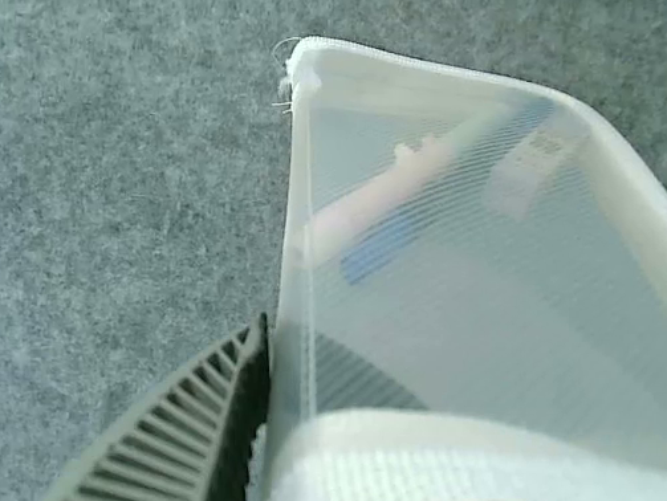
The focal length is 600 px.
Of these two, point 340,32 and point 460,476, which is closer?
point 460,476

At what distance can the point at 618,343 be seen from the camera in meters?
0.178

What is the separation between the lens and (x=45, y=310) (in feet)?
0.781

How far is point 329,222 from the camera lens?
18.6 cm

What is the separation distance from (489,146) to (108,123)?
5.86 inches

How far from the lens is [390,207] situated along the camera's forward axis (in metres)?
0.190

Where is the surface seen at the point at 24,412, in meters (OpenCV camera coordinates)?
(-0.122, 0.064, 0.236)

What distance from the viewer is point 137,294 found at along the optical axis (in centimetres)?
23.8

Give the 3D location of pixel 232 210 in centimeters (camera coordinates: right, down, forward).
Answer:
(-4.0, -1.6, 24.0)

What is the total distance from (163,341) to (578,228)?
0.522 feet

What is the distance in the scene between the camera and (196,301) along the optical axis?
0.238 meters

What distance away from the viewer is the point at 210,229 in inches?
9.43

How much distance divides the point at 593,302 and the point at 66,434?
0.658 feet

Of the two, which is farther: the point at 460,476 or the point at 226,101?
the point at 226,101

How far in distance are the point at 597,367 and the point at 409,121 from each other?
95 millimetres

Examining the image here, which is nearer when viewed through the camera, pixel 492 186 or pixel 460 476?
pixel 460 476

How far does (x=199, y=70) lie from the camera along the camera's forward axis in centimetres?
24.3
